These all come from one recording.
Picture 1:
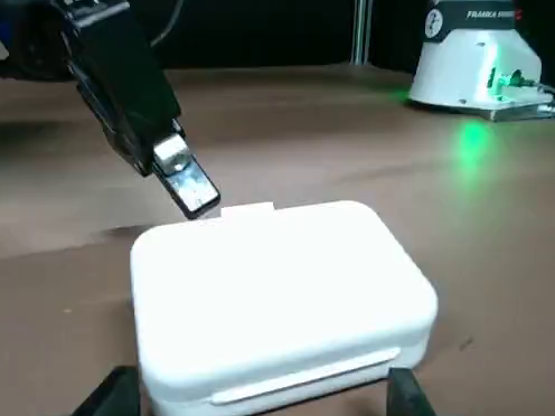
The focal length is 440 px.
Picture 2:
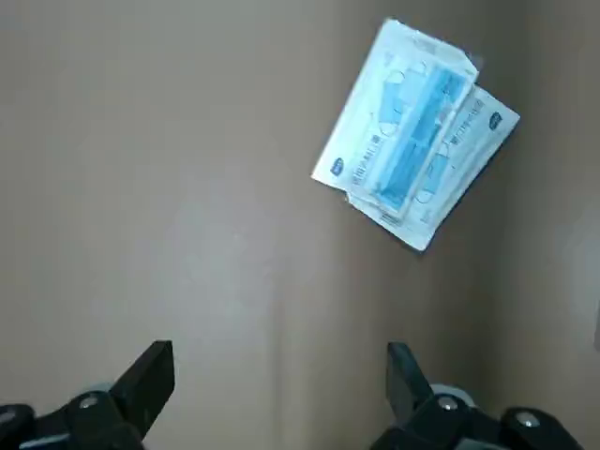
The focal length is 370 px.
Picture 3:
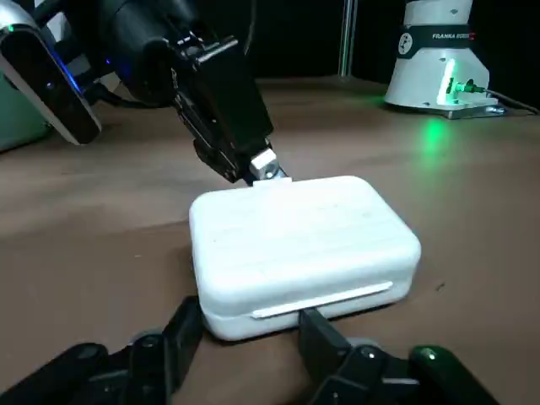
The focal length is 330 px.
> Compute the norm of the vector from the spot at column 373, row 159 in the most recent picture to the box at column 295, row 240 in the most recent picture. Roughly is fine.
roughly 27 cm
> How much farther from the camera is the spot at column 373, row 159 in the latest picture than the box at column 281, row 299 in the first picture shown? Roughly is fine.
24 cm
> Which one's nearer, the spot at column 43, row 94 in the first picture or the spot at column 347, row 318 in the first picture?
the spot at column 347, row 318 in the first picture
